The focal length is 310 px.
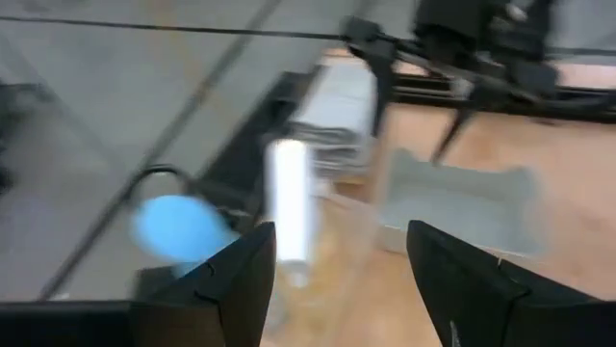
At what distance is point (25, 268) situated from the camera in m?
1.422

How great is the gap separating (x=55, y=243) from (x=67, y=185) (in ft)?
1.235

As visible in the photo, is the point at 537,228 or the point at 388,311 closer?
the point at 388,311

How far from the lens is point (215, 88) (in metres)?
2.133

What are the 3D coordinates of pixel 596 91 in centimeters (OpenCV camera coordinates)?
(51.4, -15.4, 55.6)

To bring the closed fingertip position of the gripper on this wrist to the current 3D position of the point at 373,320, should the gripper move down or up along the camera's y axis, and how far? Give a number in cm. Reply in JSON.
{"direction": "down", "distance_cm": 16.0}

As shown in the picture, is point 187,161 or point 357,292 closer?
point 357,292

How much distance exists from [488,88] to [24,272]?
192.5cm

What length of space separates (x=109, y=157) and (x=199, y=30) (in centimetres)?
145.2

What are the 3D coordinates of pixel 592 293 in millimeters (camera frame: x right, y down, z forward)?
(347, 144, 380)

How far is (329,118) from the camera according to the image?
47.4 centimetres

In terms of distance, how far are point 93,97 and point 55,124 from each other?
12.07 inches

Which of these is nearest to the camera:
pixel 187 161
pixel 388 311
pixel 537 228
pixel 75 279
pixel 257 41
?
pixel 388 311

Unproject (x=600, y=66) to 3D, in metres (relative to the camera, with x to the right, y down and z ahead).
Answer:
(0.582, -0.220, 0.621)

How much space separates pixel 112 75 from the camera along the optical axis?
2.372 metres

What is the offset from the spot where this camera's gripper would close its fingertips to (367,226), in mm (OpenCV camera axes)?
(75, 55, 360)

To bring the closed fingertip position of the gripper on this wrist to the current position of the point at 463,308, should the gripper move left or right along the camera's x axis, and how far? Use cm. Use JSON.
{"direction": "right", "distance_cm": 2.7}

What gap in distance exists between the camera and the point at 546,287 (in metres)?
0.061

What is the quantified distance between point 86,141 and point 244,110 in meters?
1.014

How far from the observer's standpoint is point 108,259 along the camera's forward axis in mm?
1406

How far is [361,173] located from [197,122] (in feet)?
5.466

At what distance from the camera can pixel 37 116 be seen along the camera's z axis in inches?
84.49

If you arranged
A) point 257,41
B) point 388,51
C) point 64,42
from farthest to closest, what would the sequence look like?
point 64,42 → point 257,41 → point 388,51

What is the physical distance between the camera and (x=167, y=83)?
2224 millimetres

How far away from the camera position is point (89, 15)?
3.085 metres

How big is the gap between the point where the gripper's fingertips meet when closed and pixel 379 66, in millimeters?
203
